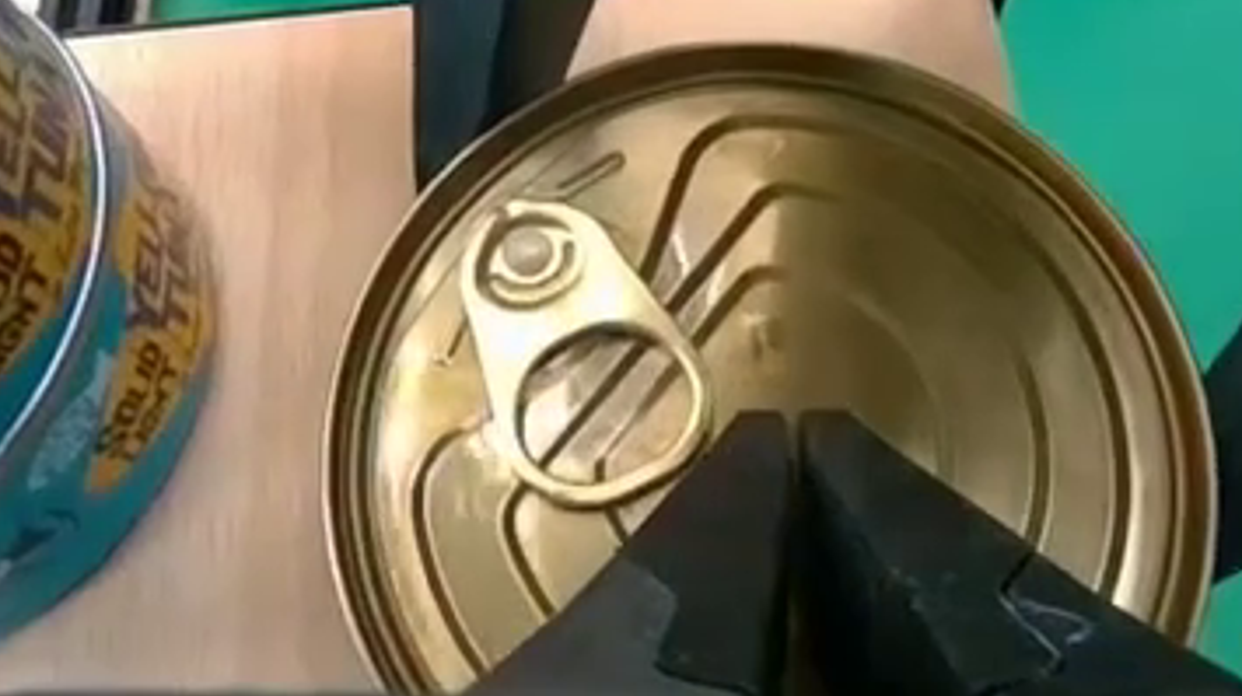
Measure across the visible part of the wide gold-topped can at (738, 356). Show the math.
Physical span ≈ 8.5 cm
Endpoints: (333, 386), (1177, 324)
Apparent span = √((1177 − 333)² + (386 − 324)²) = 846 px
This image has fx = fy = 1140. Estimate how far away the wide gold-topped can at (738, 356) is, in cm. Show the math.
Depth = focal length × physical span ÷ apparent span = 1140 × 8.5 ÷ 846 = 11.5 cm
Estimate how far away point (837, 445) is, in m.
0.095
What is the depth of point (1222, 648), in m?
0.270
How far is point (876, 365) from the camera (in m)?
0.113
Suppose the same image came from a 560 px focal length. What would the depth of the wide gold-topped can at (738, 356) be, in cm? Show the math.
Depth = focal length × physical span ÷ apparent span = 560 × 8.5 ÷ 846 = 5.6 cm
